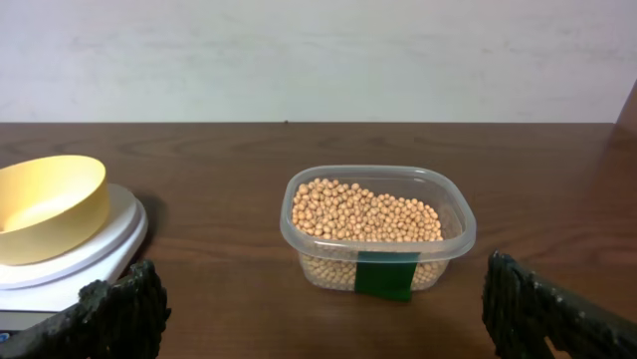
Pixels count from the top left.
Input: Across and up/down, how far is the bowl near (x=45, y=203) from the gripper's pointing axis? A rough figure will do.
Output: Left 28 centimeters; down 9 centimeters.
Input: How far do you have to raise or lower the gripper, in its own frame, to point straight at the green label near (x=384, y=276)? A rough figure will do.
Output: Down 11 centimeters.
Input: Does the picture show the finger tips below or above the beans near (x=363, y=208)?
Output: Below.
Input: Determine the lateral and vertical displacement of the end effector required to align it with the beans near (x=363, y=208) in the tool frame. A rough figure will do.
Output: Right 4 centimeters; down 8 centimeters.
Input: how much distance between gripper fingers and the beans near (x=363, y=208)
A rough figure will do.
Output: ~22 centimeters.
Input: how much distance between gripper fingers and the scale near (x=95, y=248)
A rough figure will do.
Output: ~28 centimeters.
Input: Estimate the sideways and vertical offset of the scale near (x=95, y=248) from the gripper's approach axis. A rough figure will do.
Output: Left 20 centimeters; down 11 centimeters.
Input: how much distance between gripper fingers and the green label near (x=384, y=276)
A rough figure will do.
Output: ~18 centimeters.
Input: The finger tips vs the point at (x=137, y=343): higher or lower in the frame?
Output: Higher.
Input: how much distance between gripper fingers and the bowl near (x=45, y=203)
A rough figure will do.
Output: ~36 centimeters.
